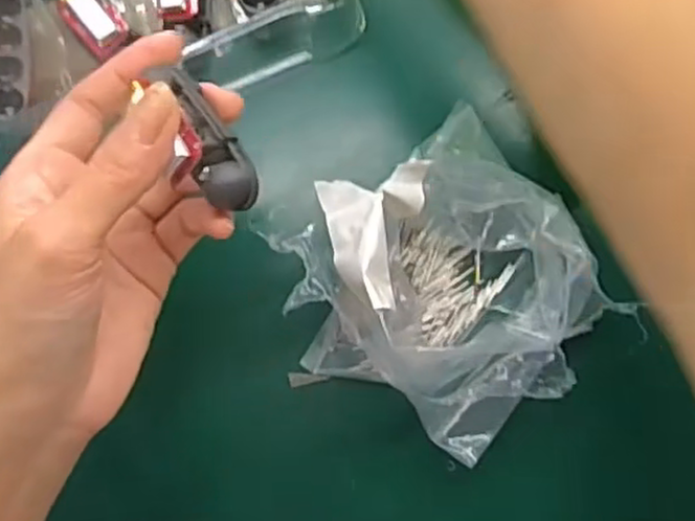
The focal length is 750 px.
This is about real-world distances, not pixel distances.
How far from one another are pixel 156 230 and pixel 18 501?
113 mm

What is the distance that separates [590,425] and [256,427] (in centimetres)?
15.7

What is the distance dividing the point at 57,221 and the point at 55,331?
0.115 ft

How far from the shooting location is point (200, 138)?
0.26 m

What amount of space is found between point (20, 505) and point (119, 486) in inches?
3.05

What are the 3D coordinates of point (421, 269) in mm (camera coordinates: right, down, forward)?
(35, 4, 365)

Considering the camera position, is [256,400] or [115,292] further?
[256,400]

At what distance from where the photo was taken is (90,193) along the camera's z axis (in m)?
0.23

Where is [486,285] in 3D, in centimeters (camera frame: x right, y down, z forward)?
(6.7, 1.2, 36.7)

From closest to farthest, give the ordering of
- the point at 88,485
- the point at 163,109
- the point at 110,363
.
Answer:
the point at 163,109, the point at 110,363, the point at 88,485

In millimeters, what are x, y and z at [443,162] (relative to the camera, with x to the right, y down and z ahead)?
(44, -45, 353)

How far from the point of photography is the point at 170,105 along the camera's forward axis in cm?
24.5

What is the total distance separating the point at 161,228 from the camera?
296 mm

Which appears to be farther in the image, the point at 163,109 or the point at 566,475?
the point at 566,475

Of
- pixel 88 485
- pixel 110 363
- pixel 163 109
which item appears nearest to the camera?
pixel 163 109

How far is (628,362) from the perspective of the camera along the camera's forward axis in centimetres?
35.5

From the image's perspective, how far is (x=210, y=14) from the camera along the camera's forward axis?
1.239ft

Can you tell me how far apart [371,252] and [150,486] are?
150 millimetres

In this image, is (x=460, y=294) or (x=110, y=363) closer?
(x=110, y=363)

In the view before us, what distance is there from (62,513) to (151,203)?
0.492ft

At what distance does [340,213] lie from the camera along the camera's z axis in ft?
1.10

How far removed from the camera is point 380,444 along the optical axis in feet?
1.16

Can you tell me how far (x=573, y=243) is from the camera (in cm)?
34.6
